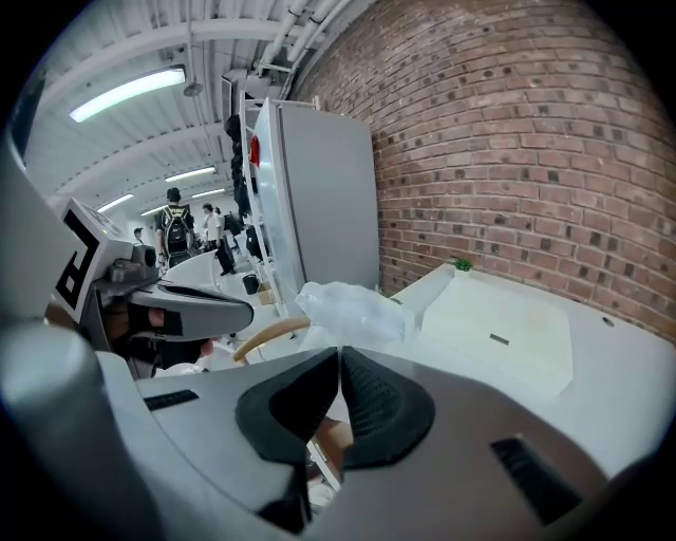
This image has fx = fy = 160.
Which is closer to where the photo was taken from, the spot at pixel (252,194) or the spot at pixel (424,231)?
spot at pixel (424,231)
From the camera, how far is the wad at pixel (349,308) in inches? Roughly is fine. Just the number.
5
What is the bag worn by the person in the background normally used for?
Carrying belongings on the back
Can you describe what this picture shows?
A fisheye view past a robot gripper shows a white table with crumpled clear plastic beside a brick wall and a tall grey cabinet, with people standing in the background of a bright room.
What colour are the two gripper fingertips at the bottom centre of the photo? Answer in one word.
Black
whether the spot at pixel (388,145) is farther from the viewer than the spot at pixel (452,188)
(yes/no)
yes
